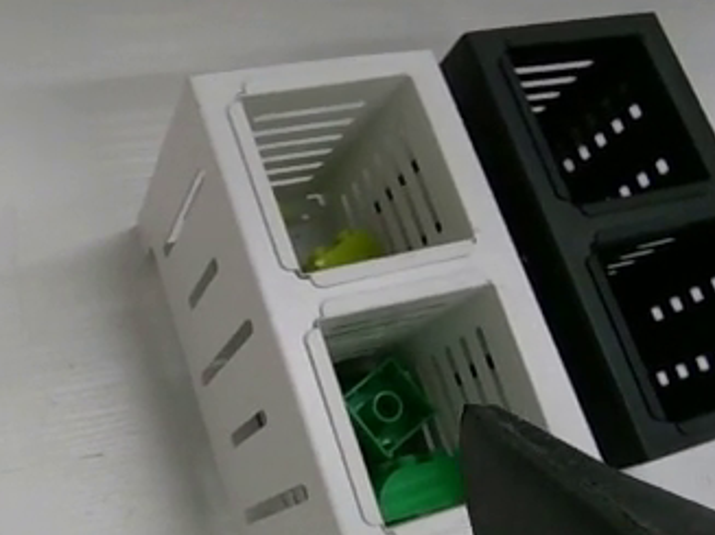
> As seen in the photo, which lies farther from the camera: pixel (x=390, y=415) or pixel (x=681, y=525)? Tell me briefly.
Pixel (x=390, y=415) is the farther one.
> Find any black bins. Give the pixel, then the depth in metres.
(x=643, y=230), 0.370 m
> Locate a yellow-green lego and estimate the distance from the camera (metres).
(x=337, y=247), 0.391 m
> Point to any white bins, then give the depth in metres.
(x=250, y=361), 0.317 m
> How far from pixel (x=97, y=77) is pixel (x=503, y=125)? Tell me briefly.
That's roughly 0.218 m.
